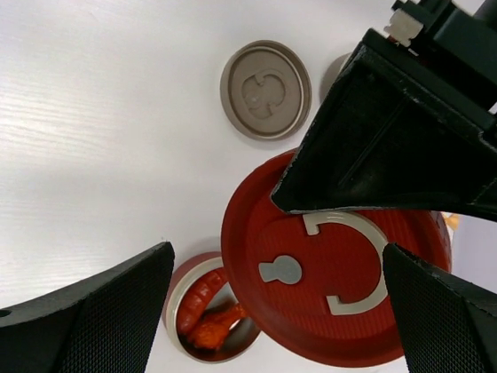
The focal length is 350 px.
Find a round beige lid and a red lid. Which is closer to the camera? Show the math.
Round beige lid: pixel (264, 80), depth ≈ 41.7 cm
Red lid: pixel (304, 275), depth ≈ 17.9 cm
Depths: 17.9 < 41.7
Closer to the camera: red lid
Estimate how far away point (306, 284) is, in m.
0.180
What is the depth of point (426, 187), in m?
0.128
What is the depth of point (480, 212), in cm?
11.7
